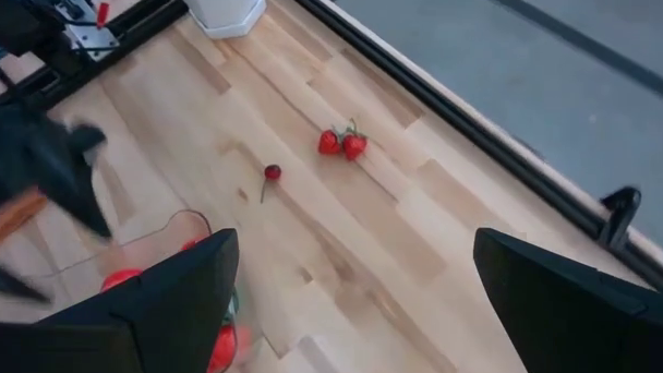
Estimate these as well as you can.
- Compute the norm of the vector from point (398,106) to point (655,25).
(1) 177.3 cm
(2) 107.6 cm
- 1
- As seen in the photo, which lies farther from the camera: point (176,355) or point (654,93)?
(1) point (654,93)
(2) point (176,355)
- 1
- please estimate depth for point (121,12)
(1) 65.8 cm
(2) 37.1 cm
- 1
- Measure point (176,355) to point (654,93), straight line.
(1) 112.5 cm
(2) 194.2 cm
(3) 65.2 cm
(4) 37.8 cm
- 2
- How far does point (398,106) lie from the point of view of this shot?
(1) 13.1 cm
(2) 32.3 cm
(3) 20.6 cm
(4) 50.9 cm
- 4
